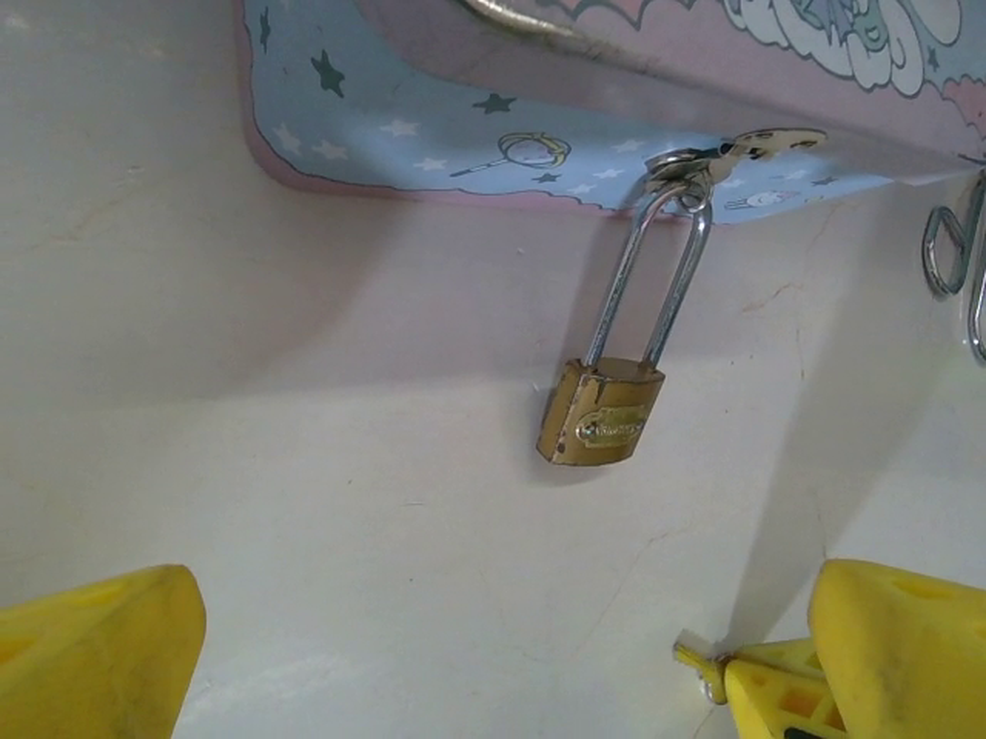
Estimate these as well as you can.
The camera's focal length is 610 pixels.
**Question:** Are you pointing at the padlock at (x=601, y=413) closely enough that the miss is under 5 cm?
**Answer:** Yes.

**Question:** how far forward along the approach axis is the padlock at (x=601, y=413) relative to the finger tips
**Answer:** 62 mm.

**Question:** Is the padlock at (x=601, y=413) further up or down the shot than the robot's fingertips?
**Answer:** Up.

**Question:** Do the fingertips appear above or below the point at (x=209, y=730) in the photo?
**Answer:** Above.

